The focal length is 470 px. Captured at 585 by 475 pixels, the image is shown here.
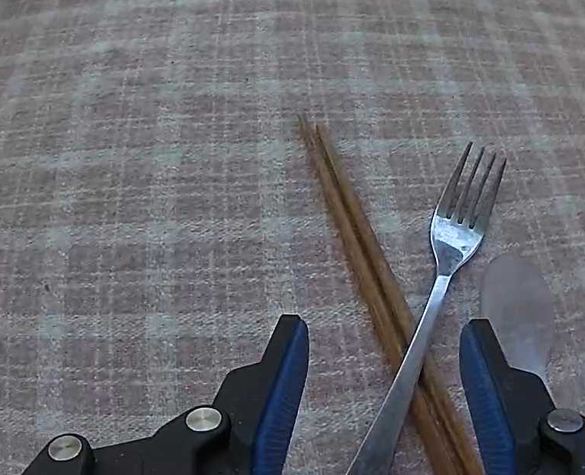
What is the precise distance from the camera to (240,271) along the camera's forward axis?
0.190 m

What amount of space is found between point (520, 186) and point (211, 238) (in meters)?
0.150

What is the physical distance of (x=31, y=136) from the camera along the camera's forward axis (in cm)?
21.3

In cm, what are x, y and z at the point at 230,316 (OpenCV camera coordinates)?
(-2.4, 3.1, 18.2)

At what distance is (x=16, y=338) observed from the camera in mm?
171

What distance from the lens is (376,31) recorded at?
25.5 cm

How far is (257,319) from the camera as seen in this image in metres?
0.182

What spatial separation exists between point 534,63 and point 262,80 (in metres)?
0.172

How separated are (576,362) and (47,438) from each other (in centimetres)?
22.3

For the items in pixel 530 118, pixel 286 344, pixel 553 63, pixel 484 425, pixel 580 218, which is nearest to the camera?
pixel 484 425

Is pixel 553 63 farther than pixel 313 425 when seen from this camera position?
Yes

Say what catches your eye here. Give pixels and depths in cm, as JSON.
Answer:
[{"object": "checked cloth", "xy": [72, 110], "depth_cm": 22.0}]

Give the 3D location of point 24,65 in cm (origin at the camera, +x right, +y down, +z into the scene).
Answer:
(-16.2, -9.5, 23.3)

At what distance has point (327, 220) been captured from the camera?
20.2 centimetres

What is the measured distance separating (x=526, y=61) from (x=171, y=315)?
0.823 ft

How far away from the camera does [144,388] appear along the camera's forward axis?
16.8 cm

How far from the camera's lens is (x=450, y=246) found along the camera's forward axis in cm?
19.5

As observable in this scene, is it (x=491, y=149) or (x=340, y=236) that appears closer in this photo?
(x=340, y=236)
